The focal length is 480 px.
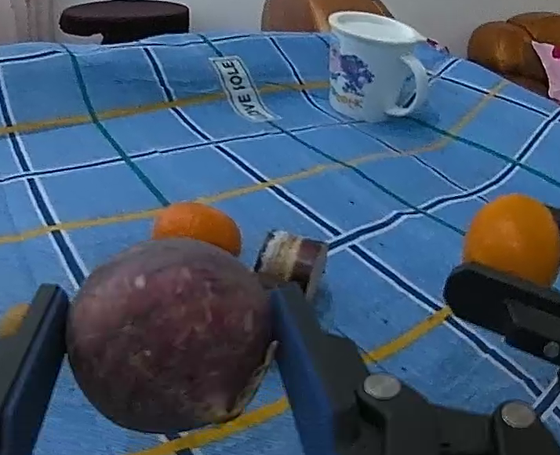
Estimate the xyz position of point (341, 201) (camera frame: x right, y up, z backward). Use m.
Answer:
(0.043, 0.018, -0.334)

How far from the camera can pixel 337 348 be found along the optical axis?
9.7cm

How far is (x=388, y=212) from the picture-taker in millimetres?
327

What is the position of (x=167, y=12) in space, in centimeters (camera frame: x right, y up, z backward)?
(-47.3, 95.0, -192.9)

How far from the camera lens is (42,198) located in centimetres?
28.9

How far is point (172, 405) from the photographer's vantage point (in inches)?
3.75

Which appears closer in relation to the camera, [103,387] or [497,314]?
[103,387]

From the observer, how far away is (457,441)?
0.077 metres

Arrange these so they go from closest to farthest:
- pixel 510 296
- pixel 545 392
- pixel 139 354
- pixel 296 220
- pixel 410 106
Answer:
1. pixel 139 354
2. pixel 510 296
3. pixel 545 392
4. pixel 296 220
5. pixel 410 106

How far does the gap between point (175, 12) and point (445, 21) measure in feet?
5.134

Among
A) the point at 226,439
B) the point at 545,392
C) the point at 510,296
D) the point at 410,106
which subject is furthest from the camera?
the point at 410,106

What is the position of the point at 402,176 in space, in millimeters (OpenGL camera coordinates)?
(101, 39, -381)

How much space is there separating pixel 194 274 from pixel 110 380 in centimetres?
2.9

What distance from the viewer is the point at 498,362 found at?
0.732 feet

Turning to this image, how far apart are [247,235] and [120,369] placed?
0.647 feet

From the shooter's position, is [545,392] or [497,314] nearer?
[497,314]

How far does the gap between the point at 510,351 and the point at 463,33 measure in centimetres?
276.7

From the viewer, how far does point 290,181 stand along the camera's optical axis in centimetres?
35.1

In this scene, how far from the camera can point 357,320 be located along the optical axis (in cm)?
24.1

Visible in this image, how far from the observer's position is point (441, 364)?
220mm

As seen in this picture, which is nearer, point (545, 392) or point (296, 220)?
point (545, 392)

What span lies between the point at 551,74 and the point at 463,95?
2051 millimetres
